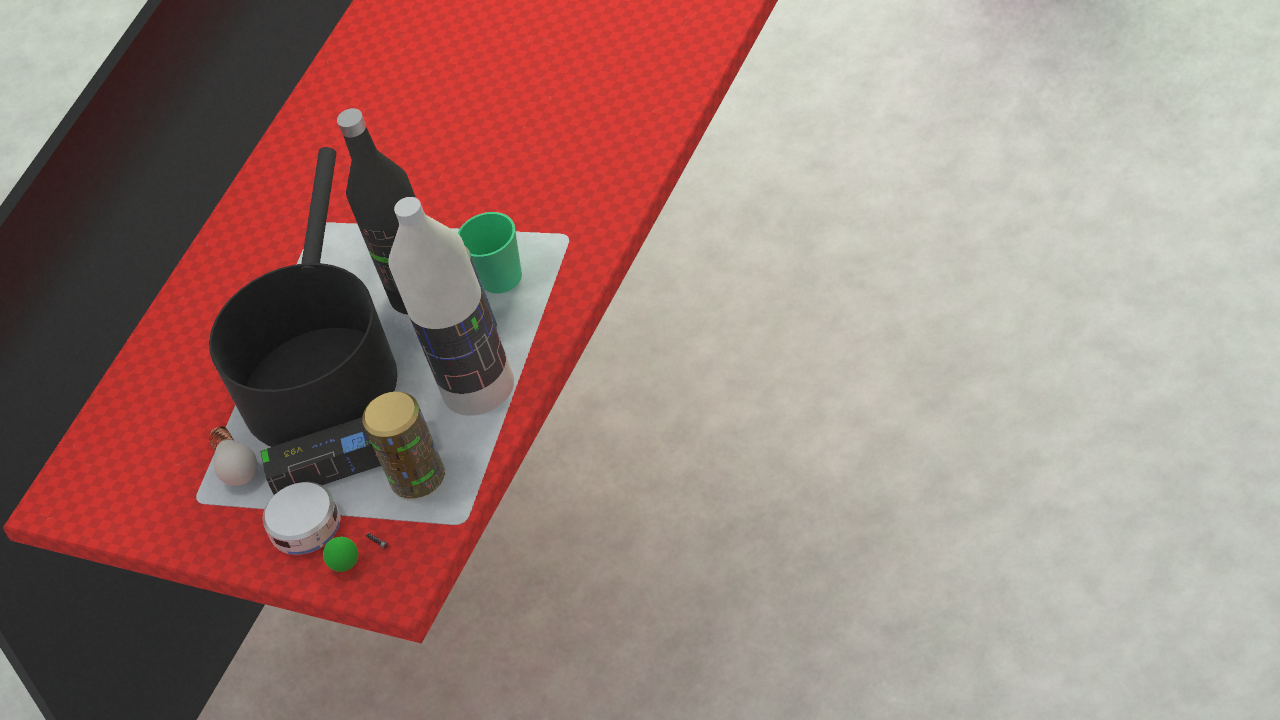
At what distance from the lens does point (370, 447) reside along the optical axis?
3.551 metres

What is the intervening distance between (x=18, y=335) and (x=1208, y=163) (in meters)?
1.825

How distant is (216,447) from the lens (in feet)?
11.833

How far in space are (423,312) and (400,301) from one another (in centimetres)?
25.0

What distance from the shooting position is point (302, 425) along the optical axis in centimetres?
357.9

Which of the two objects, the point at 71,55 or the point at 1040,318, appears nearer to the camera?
the point at 1040,318

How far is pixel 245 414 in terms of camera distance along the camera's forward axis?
142.14 inches

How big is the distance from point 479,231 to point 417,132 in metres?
0.281

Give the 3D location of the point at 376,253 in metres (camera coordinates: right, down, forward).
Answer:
(-0.314, -0.127, 3.656)

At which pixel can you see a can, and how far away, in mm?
(403, 445), 3460 mm

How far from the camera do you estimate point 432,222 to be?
3.423 metres

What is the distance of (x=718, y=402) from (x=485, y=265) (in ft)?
2.920

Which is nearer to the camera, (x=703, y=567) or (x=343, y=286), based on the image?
(x=343, y=286)

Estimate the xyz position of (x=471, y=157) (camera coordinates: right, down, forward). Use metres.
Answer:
(-0.213, -0.256, 3.890)

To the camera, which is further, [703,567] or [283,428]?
[703,567]

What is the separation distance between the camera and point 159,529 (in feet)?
11.777

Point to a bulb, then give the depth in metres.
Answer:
(232, 458), 3.571 metres

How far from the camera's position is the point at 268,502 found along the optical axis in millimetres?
3533

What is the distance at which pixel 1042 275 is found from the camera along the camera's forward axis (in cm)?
451.7
